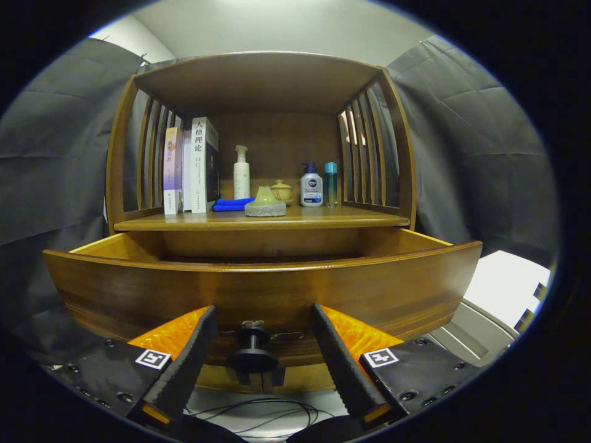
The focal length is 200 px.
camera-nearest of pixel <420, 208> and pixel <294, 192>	pixel <294, 192>
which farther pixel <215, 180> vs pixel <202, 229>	pixel <215, 180>
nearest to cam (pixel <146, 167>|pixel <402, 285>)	pixel <402, 285>
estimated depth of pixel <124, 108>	220 millimeters
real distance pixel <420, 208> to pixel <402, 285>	1005 millimeters
